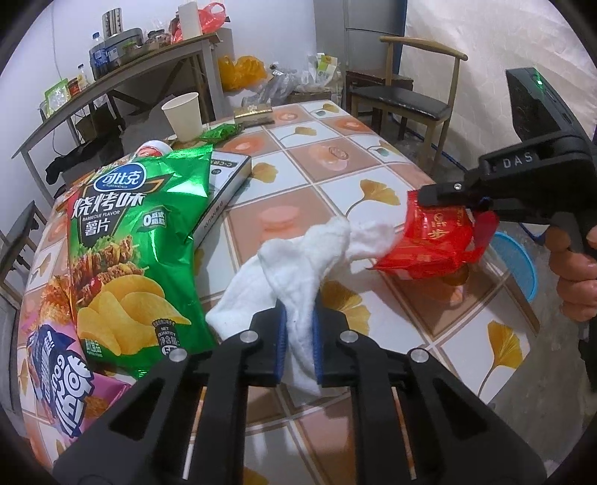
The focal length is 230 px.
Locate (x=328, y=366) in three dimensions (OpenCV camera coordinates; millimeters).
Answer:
(9, 43, 67)

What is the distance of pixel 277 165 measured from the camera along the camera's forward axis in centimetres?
28.0

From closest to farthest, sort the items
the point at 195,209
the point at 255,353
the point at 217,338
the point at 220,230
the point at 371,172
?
the point at 255,353, the point at 217,338, the point at 195,209, the point at 220,230, the point at 371,172

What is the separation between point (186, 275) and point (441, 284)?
183 mm

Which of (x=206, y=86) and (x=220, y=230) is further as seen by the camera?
(x=206, y=86)

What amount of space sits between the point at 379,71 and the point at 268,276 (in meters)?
1.488

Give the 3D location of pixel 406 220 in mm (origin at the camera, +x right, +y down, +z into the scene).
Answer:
(84, -13, 167)

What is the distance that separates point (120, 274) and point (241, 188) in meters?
0.167

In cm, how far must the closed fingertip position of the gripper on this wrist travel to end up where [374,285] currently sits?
6.1

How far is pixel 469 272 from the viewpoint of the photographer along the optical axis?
154mm

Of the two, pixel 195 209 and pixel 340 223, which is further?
pixel 195 209

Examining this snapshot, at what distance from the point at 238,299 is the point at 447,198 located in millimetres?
160

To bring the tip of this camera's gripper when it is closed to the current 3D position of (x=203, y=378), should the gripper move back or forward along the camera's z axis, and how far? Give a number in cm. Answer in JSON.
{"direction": "back", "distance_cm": 6.6}

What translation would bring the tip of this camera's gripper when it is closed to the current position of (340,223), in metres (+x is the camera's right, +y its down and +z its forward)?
(0.025, -0.043, 0.008)

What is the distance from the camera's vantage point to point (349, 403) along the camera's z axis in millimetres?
105

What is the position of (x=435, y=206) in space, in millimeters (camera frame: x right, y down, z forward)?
(105, -24, 154)

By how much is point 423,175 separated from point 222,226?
10.02 inches

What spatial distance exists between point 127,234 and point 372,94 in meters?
0.979

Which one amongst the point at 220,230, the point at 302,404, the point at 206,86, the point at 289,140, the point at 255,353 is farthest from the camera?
the point at 206,86

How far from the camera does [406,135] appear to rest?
4.616ft

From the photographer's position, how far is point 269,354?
7.3cm

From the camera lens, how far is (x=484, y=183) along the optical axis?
0.362ft

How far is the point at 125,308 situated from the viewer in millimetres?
110

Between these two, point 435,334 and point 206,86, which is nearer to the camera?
point 435,334

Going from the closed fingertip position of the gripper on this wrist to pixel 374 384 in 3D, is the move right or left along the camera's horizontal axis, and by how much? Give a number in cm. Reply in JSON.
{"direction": "right", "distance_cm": 2.2}

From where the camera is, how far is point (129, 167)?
0.580ft

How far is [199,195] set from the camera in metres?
0.176
